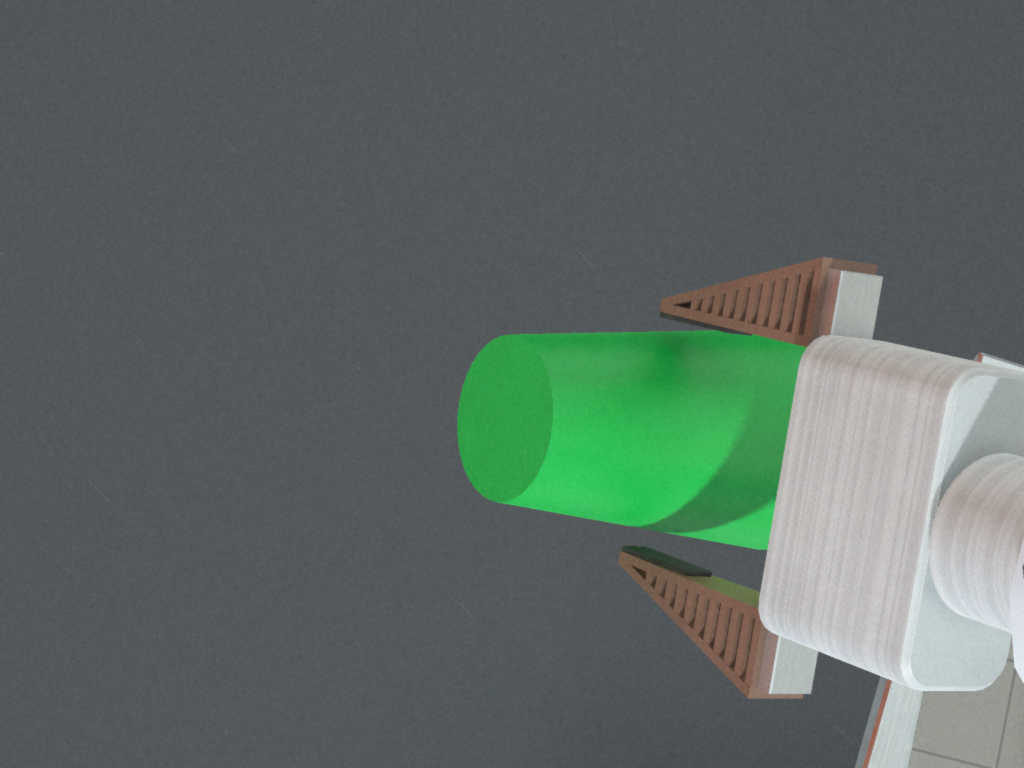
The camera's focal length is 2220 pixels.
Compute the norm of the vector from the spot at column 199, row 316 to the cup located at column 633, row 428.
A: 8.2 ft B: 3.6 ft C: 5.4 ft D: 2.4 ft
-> B: 3.6 ft
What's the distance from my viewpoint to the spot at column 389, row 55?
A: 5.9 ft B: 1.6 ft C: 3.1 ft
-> A: 5.9 ft
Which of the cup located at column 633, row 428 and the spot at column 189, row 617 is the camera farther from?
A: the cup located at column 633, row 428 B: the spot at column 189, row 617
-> B: the spot at column 189, row 617
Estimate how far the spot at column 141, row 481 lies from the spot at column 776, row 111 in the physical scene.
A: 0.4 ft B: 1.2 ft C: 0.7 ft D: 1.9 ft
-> D: 1.9 ft
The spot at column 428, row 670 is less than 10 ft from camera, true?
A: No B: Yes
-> B: Yes
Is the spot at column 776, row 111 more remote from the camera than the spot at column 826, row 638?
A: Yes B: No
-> A: Yes
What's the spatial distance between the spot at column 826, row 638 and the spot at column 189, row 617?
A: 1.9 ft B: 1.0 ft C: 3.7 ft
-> C: 3.7 ft
